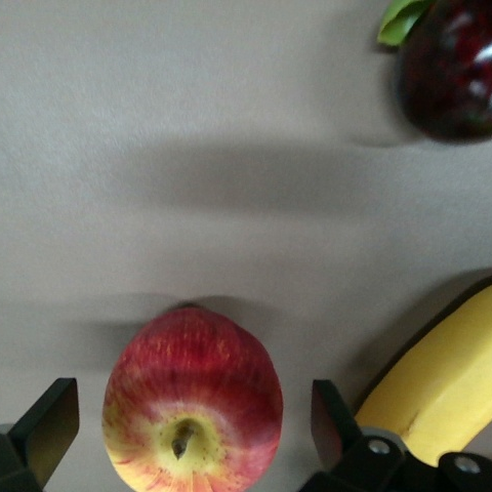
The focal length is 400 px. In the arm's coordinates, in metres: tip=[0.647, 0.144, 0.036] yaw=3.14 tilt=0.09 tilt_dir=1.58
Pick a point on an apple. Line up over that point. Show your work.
Apple: pixel (193, 403)
Going straight down, the gripper lands at: (194, 400)
Error right in the picture: about 0.001 m
Error up in the picture: about 0.015 m
Picture right, in the arm's axes = (cos(yaw), sin(yaw)) = (cos(3.14), sin(3.14)) = (-1.000, 0.002)
Picture up, in the arm's axes = (-sin(yaw), cos(yaw)) = (-0.002, -1.000)
Move = error right * picture right + error up * picture up = 0.001 * (-1.000, 0.002) + 0.015 * (-0.002, -1.000) = (-0.001, -0.015) m
Goal = tip + move = (0.647, 0.144) + (-0.001, -0.015) = (0.646, 0.129) m
Length of the move = sqrt((-0.001)^2 + (-0.015)^2) = 0.015 m
Lined up before moving (within 0.02 m)? 0.015 < 0.02, so yes
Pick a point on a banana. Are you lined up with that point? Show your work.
Banana: pixel (461, 383)
Going straight down, the gripper lands at: (194, 400)
Error right in the picture: about 0.113 m
Error up in the picture: about 0.002 m
Picture right, in the arm's axes = (cos(yaw), sin(yaw)) = (cos(3.14), sin(3.14)) = (-1.000, 0.002)
Picture up, in the arm's axes = (-sin(yaw), cos(yaw)) = (-0.002, -1.000)
Move = error right * picture right + error up * picture up = 0.113 * (-1.000, 0.002) + 0.002 * (-0.002, -1.000) = (-0.113, -0.002) m
Goal = tip + move = (0.647, 0.144) + (-0.113, -0.002) = (0.534, 0.142) m
Length of the move = sqrt((-0.113)^2 + (-0.002)^2) = 0.113 m
Lined up (within 0.02 m)? 0.113 >= 0.02, so no
